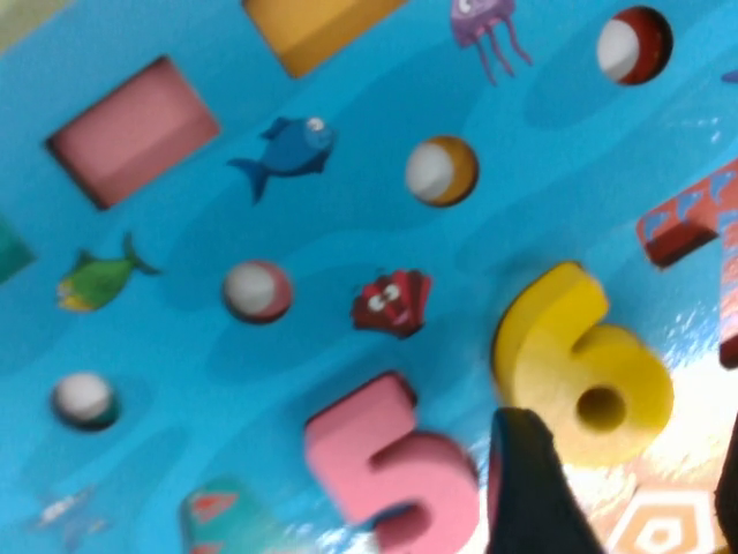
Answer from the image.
Prompt: Depth estimate for the surface at (383, 522), please.
Response: 5.1 inches

Prompt: Say the depth of the surface at (40, 132).
Response: 3.9 inches

Prompt: Taking depth into account, what's the distance between the surface at (216, 173) and the surface at (90, 141)?
Response: 0.7 inches

Prompt: Work out how far the surface at (459, 352) is from the camera's viewpoint.
Response: 4.6 inches

Prompt: Camera distance of the surface at (90, 141)?
Response: 3.9 inches

